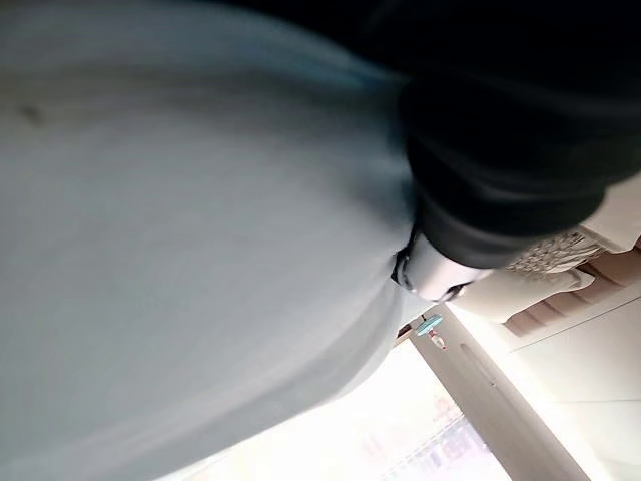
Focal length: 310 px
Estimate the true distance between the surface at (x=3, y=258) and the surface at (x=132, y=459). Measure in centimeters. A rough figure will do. About 16cm, straight-line.
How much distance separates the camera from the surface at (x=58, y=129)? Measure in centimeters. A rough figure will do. I'd say 11cm.
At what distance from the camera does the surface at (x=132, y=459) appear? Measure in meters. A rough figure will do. Roughly 0.21m.
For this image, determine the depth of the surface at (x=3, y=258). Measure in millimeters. That's 119mm.
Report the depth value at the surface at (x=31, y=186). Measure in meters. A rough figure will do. 0.12m, roughly.
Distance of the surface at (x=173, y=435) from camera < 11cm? No
